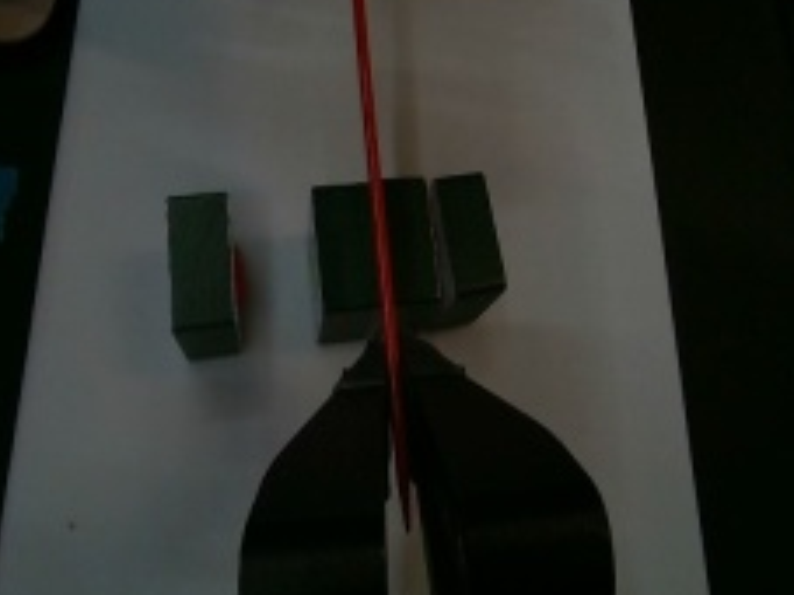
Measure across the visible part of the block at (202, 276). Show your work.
Physical size: about 1.8 cm
Edge pixels: (173, 278), (232, 274)
Size in the image = sqrt((232 - 173)^2 + (278 - 274)^2) = 59 px
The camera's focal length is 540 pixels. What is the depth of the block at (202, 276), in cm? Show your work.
Depth = focal length * physical size / size in the image = 540 * 1.8 / 59 = 16.5 cm
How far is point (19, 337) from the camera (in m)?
0.19
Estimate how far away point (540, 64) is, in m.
0.25
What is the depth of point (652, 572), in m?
0.20
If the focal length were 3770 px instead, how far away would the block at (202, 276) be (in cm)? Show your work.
Depth = focal length * physical size / size in the image = 3770 * 1.8 / 59 = 115.0 cm
